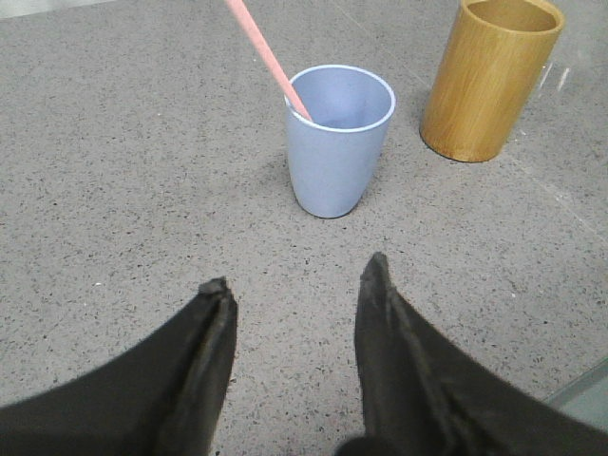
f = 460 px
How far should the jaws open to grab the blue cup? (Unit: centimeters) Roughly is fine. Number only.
7
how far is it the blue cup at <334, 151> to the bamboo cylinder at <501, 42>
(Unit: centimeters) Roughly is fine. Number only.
16
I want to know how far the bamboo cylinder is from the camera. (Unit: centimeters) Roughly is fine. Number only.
36
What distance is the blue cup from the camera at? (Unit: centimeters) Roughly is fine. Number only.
32
